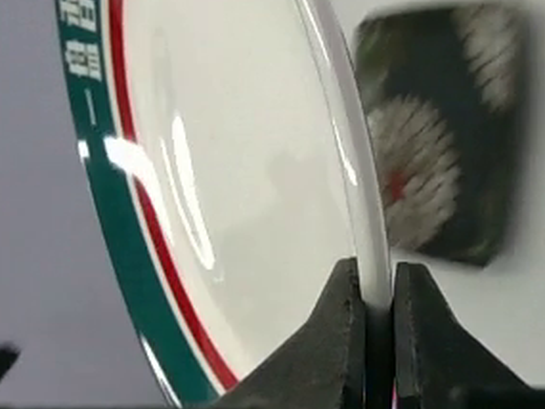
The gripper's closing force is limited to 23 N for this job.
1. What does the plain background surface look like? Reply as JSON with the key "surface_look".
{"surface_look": "plain, pale grey to white"}
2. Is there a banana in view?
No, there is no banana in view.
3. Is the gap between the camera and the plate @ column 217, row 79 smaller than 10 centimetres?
Nope
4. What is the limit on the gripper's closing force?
The gripper's closing force is limited to 23 N.
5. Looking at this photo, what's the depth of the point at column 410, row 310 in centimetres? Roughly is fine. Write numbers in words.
Eleven centimetres
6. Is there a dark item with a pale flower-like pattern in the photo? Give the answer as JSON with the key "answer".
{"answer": "yes"}
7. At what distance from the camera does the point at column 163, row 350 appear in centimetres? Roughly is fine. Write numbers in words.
Twenty-seven centimetres
